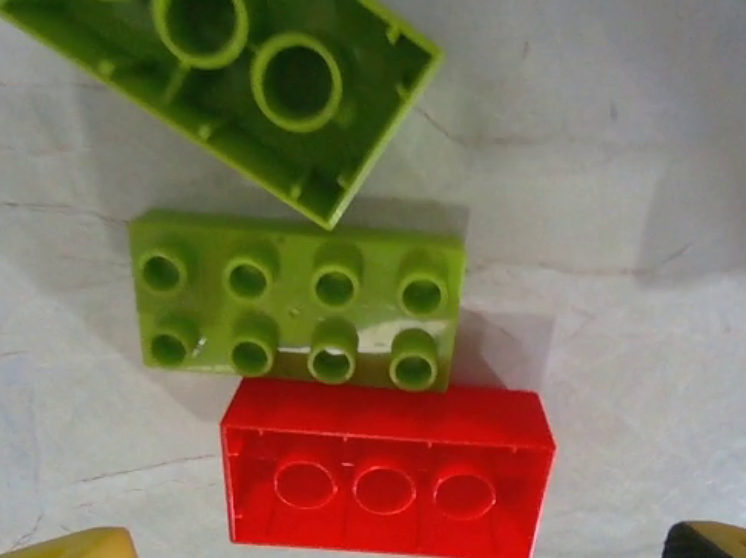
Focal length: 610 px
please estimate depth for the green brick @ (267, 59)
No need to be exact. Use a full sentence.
The camera sees the green brick @ (267, 59) at a depth of 3 in.

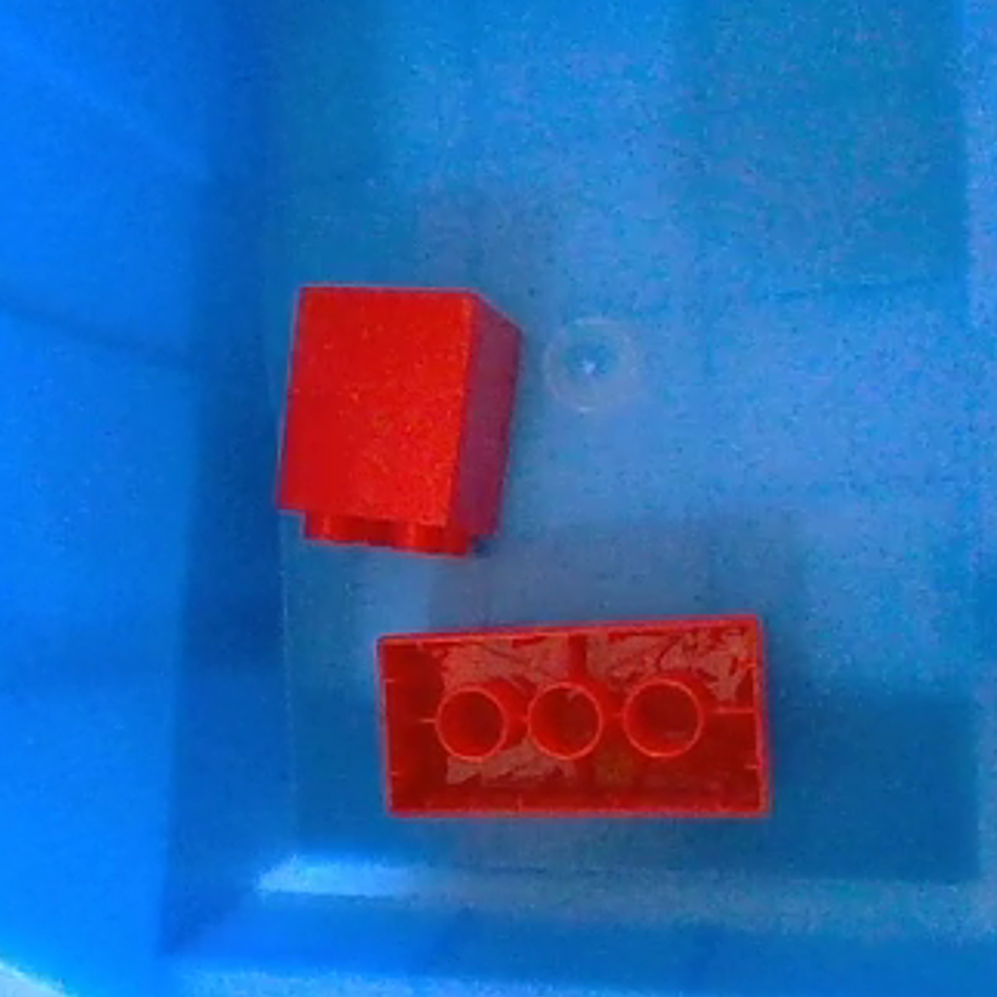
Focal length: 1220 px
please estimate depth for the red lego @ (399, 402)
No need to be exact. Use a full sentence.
The camera sees the red lego @ (399, 402) at a depth of 8 in.

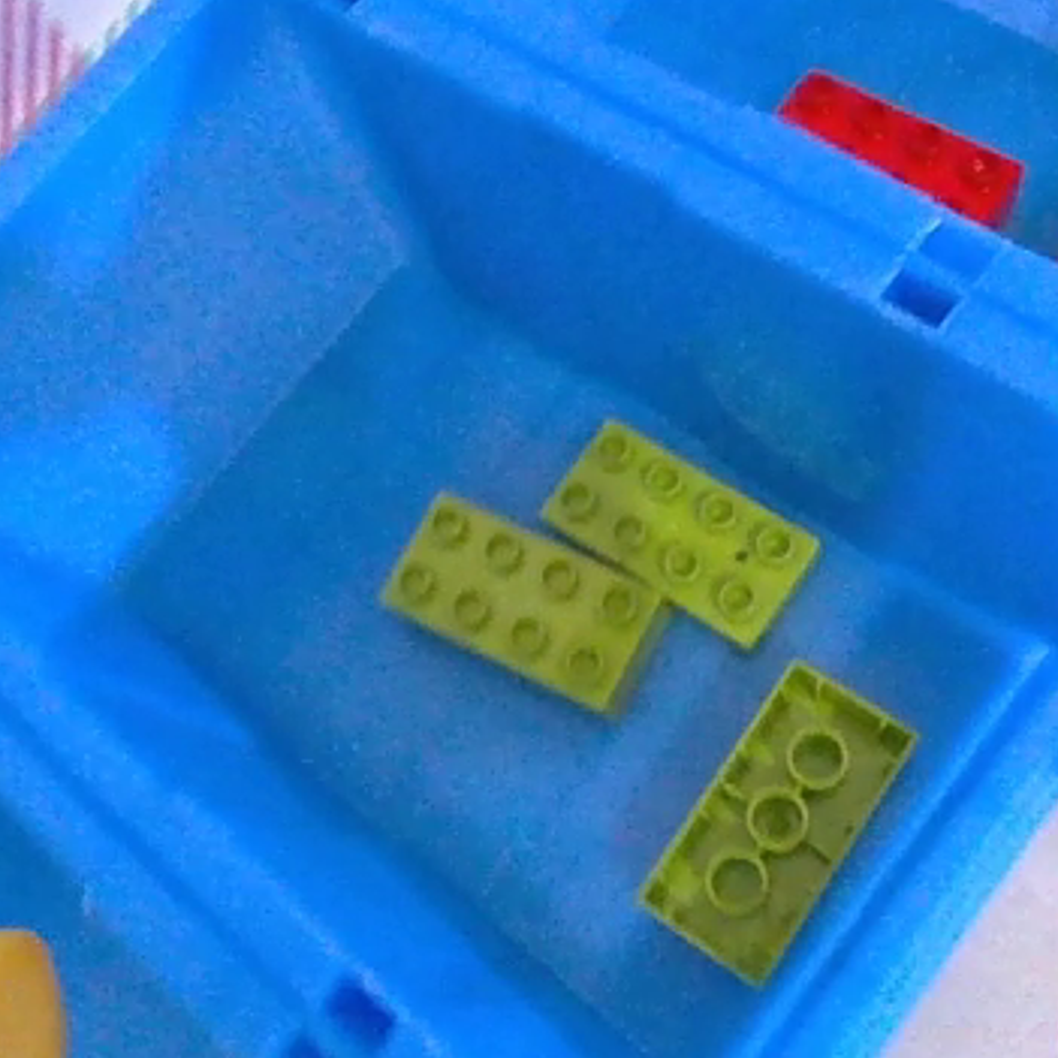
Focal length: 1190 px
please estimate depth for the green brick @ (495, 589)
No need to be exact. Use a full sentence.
The camera sees the green brick @ (495, 589) at a depth of 11 in.

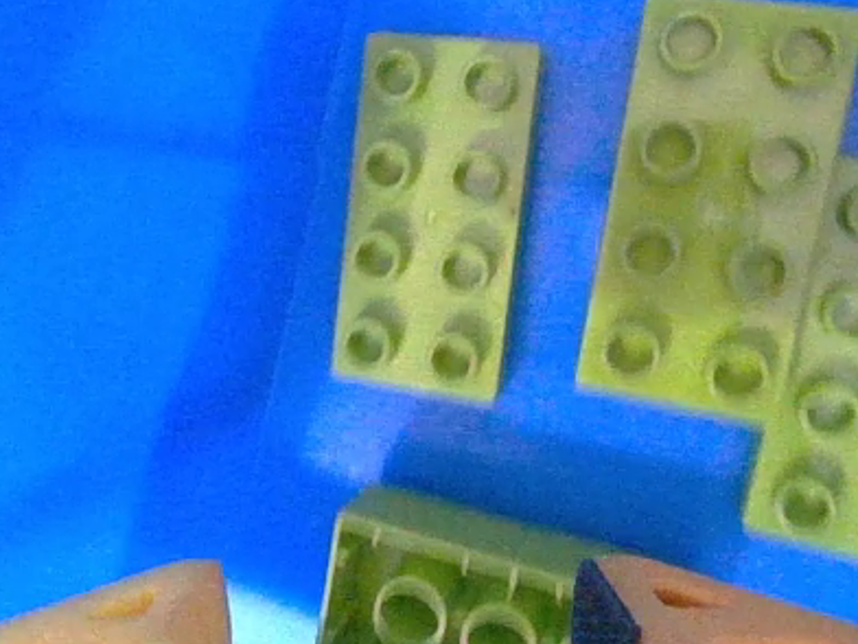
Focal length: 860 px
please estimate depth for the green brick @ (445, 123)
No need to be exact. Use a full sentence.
The camera sees the green brick @ (445, 123) at a depth of 6 in.

